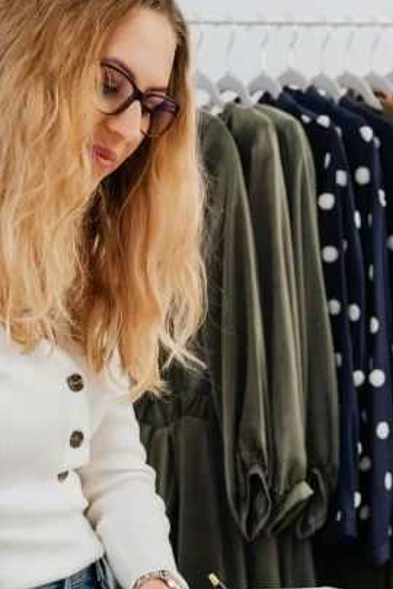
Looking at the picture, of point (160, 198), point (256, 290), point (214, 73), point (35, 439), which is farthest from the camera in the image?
point (214, 73)

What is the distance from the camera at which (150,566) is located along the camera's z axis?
4.60ft

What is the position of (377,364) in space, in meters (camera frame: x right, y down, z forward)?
(0.30, 0.12, 1.96)

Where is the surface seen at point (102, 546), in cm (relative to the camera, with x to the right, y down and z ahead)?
(-12, 31, 143)

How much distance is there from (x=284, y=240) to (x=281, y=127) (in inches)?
7.9

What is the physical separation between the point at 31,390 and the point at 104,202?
0.35 metres

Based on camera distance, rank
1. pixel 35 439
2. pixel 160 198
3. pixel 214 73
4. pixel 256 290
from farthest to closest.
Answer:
1. pixel 214 73
2. pixel 256 290
3. pixel 160 198
4. pixel 35 439

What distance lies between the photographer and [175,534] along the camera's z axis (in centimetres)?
199

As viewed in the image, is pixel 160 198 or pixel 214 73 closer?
pixel 160 198

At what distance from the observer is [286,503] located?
1.87 m

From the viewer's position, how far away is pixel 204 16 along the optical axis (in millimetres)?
2109

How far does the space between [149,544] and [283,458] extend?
1.57 ft

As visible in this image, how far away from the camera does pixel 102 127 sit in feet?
4.51

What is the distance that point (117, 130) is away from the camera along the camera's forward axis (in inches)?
54.3

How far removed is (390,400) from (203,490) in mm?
349

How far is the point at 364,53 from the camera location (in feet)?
8.28

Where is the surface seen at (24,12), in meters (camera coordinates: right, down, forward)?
(-0.19, -0.31, 1.30)

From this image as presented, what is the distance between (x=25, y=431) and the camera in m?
1.27

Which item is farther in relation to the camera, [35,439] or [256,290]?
[256,290]

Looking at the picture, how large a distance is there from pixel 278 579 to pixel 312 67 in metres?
1.09

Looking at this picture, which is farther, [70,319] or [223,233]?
[223,233]

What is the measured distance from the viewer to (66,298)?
1.47 m

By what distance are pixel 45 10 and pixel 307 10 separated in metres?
1.26
